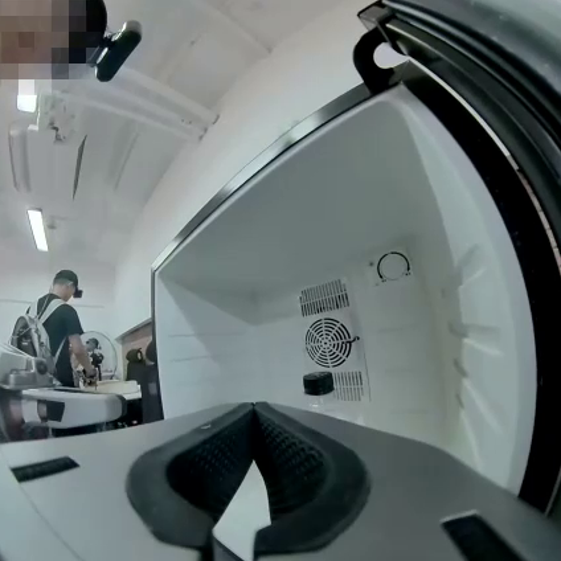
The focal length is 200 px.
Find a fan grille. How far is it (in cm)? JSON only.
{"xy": [328, 336], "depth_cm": 31.8}
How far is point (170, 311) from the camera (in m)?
0.324
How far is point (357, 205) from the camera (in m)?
0.176
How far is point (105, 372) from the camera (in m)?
2.961
